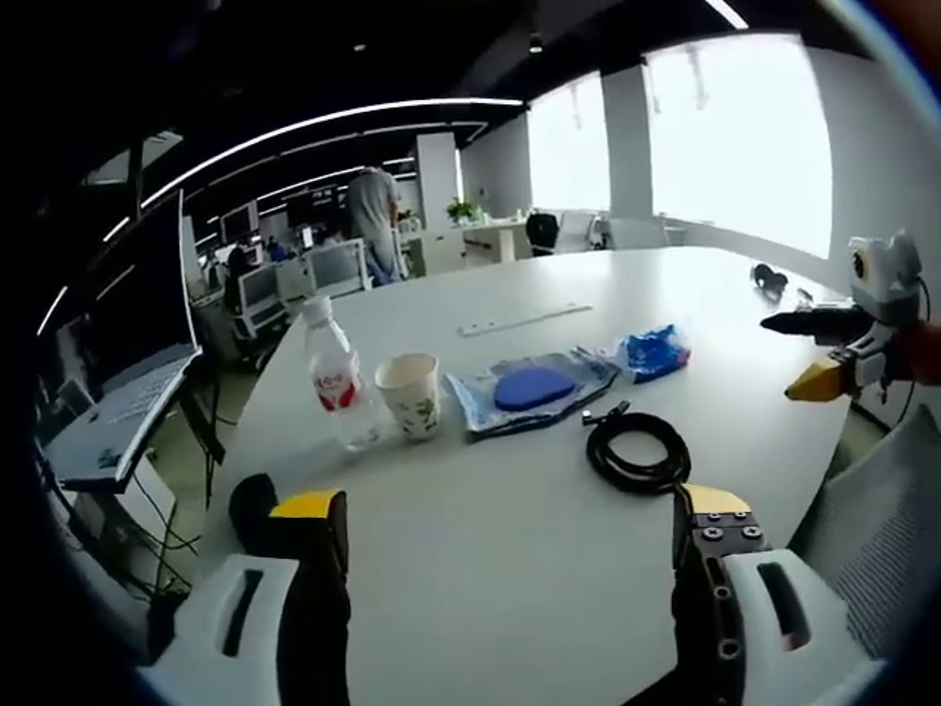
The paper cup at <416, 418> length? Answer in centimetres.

Looks like 9.6 centimetres.

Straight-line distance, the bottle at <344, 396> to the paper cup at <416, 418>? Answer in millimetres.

About 81 millimetres, straight-line.

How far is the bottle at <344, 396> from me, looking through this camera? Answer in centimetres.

I'd estimate 29.0 centimetres.

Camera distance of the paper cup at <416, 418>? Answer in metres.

The camera is 0.320 metres from the paper cup at <416, 418>.

